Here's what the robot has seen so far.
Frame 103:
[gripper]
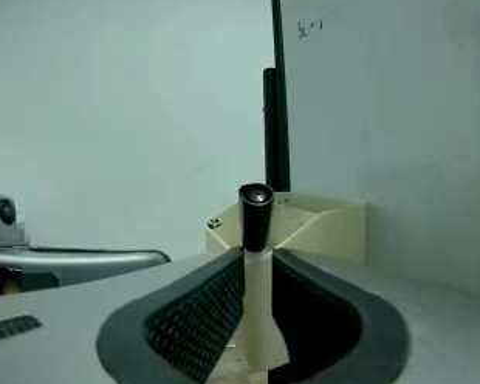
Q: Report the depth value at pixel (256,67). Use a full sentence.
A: Pixel (256,67) lies at roughly 1.46 m from the camera.
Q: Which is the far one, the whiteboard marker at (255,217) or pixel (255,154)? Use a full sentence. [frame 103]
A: Between the whiteboard marker at (255,217) and pixel (255,154), the object deeper in the scene is pixel (255,154).
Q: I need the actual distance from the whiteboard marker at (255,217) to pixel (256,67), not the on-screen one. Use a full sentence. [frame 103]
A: distance from the whiteboard marker at (255,217) to pixel (256,67) is roughly 1.61 m
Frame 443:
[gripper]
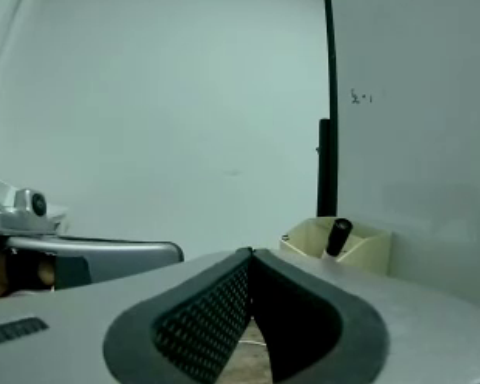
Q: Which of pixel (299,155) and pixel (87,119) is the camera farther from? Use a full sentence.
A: Seen from the camera, of pixel (299,155) and pixel (87,119) the further one is pixel (299,155).
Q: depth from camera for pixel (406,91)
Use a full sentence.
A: The image puts pixel (406,91) at a depth of 0.23 m.
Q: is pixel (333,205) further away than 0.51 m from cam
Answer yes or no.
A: No.
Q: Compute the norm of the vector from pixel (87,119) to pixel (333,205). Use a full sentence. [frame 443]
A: The estimated distance from pixel (333,205) to pixel (87,119) is 1.57 m.
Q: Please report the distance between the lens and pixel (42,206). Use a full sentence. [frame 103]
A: The depth at pixel (42,206) is 1.23 m.
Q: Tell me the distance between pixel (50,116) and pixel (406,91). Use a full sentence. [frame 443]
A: The Euclidean distance from pixel (50,116) to pixel (406,91) measures 1.84 m.
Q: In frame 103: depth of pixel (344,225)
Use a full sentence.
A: The image puts pixel (344,225) at a depth of 0.16 m.
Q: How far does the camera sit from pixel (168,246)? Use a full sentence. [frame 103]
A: The distance from the camera to pixel (168,246) is 1.49 m.
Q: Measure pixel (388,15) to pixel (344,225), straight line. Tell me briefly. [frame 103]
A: Straight-line distance, pixel (388,15) to pixel (344,225): 0.16 m.
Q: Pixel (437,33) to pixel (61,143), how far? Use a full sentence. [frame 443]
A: From pixel (437,33) to pixel (61,143) it is 1.83 m.
